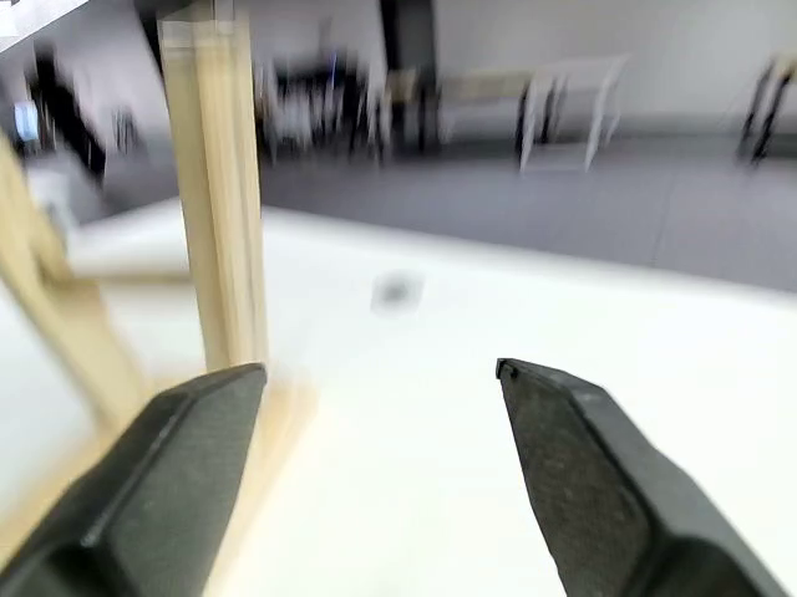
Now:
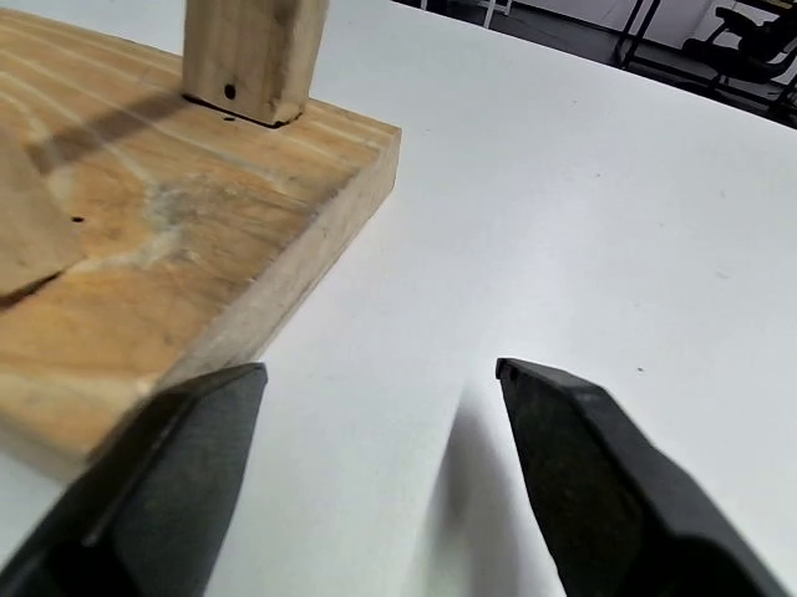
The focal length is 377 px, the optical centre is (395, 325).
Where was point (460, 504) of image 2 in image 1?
out of view
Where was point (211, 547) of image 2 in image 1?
on the gripper
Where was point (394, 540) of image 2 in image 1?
out of view
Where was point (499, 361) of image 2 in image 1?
on the gripper
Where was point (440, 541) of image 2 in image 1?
out of view
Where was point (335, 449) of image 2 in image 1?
out of view
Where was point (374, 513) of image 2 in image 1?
out of view
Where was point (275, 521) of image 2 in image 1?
out of view
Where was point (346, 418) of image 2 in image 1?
out of view
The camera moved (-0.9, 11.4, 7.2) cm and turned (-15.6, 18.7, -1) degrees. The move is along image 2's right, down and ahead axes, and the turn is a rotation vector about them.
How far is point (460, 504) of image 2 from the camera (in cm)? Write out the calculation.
In image 1: out of view, so can't triangulate
Depth ≈ 9.6 cm
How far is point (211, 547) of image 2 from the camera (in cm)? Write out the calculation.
In image 1: it moves with the camera, so can't triangulate
Depth ≈ 7.0 cm
